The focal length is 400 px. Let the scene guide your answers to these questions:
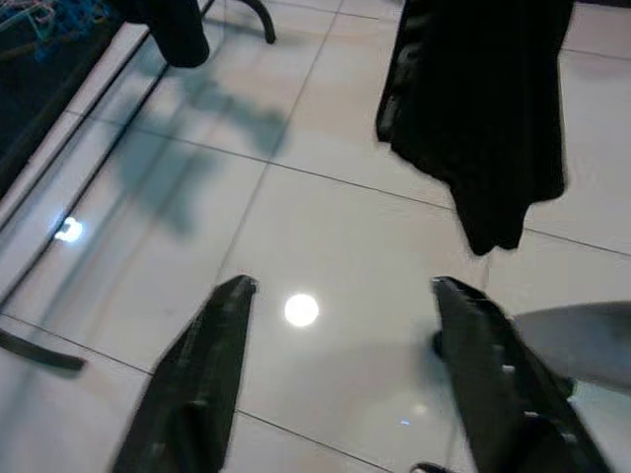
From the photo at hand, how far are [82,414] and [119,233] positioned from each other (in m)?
0.399

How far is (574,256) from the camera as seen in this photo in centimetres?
86.5

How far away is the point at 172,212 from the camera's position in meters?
0.973

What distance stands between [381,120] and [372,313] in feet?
2.199

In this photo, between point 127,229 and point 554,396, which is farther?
point 127,229

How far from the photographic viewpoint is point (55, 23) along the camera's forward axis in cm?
124.7

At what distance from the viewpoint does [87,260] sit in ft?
3.072

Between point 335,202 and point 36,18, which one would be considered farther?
point 36,18

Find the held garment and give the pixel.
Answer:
(483,118)

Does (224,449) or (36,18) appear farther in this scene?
(36,18)

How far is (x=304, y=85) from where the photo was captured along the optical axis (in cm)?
111.3

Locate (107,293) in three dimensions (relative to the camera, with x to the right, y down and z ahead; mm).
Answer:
(-473, 131, 900)

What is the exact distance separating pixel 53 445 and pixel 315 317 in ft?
1.896

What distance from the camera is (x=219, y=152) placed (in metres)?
1.038

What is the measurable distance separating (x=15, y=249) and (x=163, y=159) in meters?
0.409

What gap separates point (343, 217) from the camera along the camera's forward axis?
0.936 metres

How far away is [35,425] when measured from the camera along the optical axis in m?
0.811

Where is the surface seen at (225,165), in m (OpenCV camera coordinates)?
(-0.236, -0.178, 1.021)
